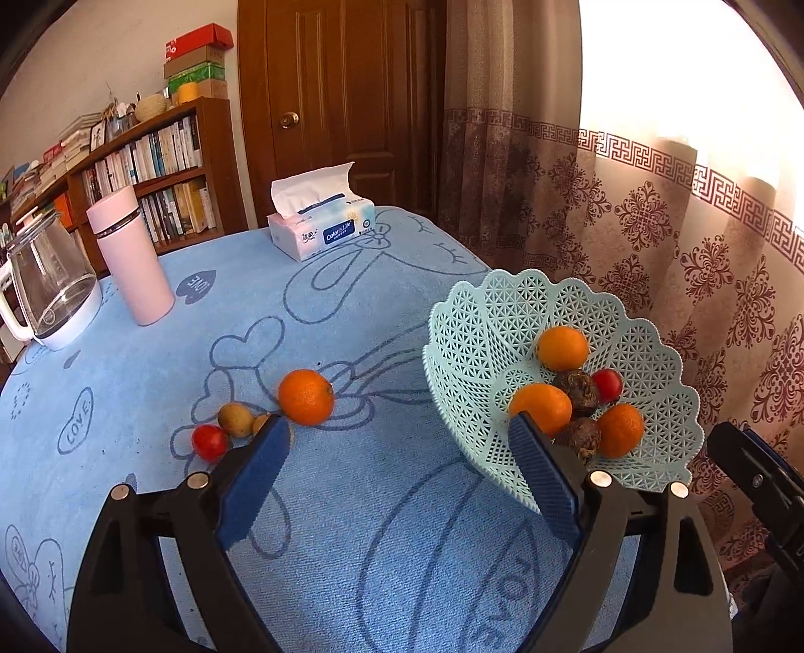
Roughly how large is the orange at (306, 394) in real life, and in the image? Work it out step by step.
Real size ≈ 3.6 cm
Opposite edges: (306, 369), (306, 425)
Apparent size = 425 − 369 = 56 px
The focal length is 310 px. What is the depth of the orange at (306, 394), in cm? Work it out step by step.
Distance from the camera = focal length × real size ÷ apparent size = 310 × 3.6 ÷ 56 = 19.9 cm
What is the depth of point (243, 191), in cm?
109.2
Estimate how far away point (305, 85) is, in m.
0.859
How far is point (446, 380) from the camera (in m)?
0.189
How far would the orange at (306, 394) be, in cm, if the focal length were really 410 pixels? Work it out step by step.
Distance from the camera = focal length × real size ÷ apparent size = 410 × 3.6 ÷ 56 = 26.4 cm
